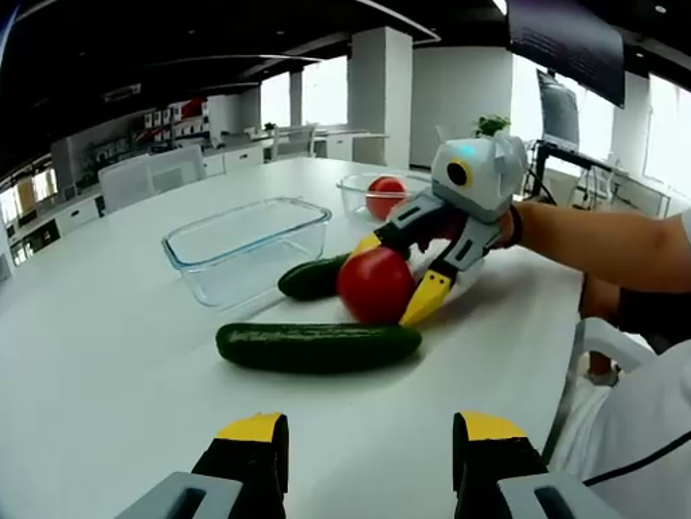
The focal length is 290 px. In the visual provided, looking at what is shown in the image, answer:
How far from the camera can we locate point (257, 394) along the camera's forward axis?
0.598 feet

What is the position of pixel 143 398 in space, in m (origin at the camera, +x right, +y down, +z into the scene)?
(-0.168, 0.108, 0.167)

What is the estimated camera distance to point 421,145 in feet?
15.61

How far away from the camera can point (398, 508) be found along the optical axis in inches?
4.18

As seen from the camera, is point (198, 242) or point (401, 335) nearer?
point (401, 335)

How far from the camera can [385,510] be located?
106mm

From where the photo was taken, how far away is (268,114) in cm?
622.4

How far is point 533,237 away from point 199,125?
23.936 ft

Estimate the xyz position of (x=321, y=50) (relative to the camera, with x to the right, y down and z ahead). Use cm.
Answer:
(-57.9, -428.5, 466.3)

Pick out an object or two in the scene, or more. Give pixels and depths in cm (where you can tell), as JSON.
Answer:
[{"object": "rectangular clear glass container", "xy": [248, 246]}, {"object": "shorter cucumber", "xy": [313, 277], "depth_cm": 28.1}, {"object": "smaller clear glass bowl", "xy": [359, 188]}]

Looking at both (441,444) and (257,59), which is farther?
(257,59)

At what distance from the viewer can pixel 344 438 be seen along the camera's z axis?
0.494ft

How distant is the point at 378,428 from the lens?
15.6 centimetres

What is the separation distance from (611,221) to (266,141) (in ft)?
10.19

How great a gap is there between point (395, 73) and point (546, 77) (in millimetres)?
3546

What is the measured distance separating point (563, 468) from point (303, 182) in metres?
0.82

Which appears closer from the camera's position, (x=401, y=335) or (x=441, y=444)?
(x=441, y=444)

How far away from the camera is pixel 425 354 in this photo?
0.21 metres
